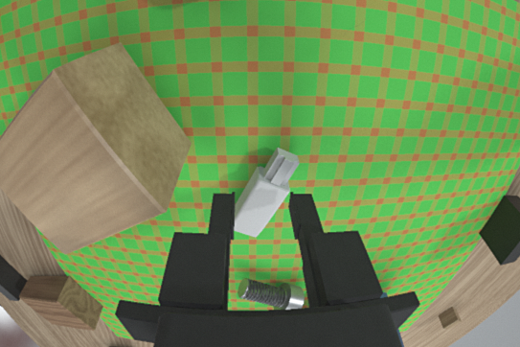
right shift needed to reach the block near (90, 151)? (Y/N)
N
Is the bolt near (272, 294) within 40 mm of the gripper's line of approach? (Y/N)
N
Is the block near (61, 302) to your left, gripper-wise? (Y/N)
Y
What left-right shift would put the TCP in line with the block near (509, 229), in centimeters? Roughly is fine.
right 21
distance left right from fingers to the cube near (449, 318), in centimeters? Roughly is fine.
right 27
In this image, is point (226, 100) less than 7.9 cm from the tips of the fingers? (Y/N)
Y
